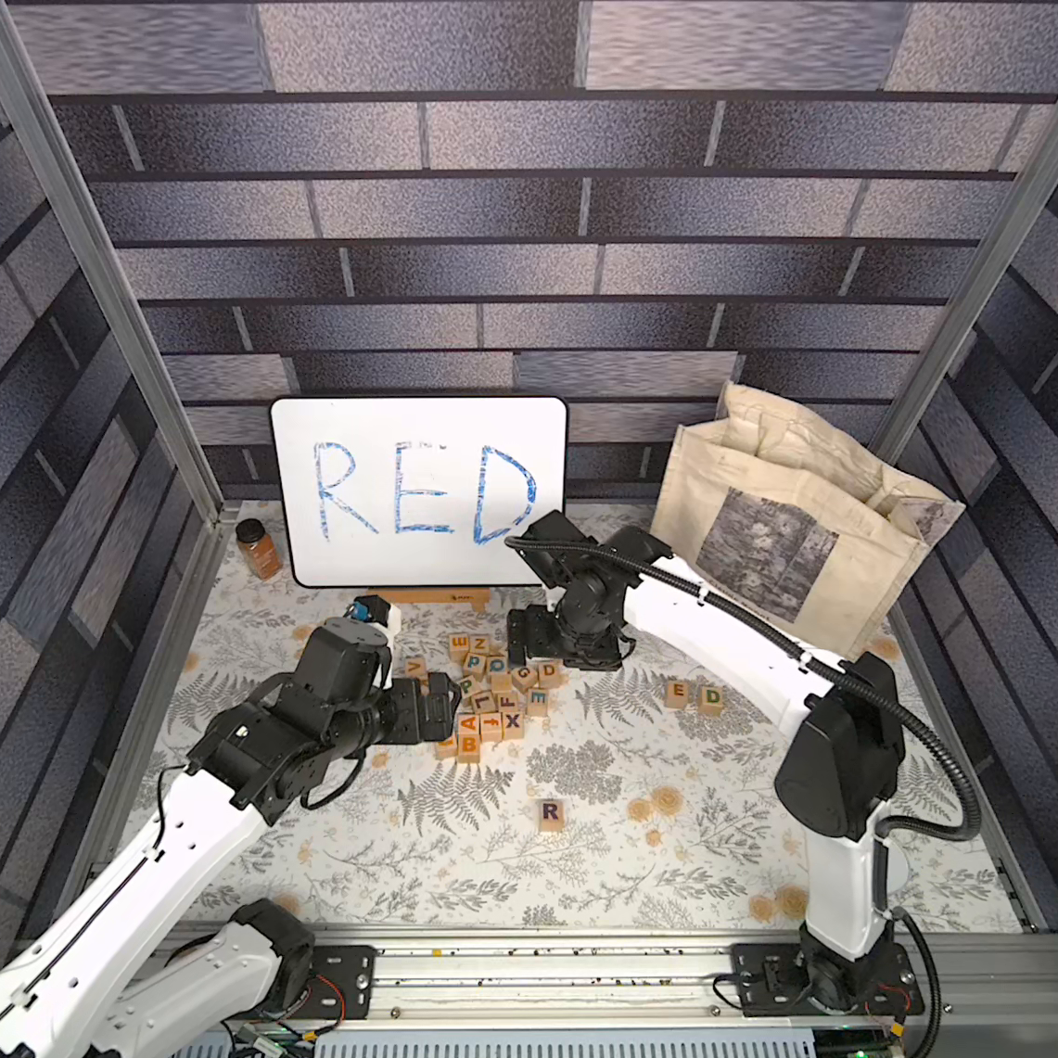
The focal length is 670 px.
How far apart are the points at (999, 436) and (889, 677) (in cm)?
61.0
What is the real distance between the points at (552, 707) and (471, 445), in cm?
39.5
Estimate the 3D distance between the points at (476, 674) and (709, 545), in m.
0.40
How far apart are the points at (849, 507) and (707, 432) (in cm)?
20.5
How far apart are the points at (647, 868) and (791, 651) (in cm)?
43.9
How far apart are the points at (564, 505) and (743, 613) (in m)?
0.47
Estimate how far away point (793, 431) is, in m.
0.97
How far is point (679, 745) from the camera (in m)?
0.94
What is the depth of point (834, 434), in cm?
91.6
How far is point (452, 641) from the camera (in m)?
1.02
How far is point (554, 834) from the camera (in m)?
0.86
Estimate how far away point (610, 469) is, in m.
1.23
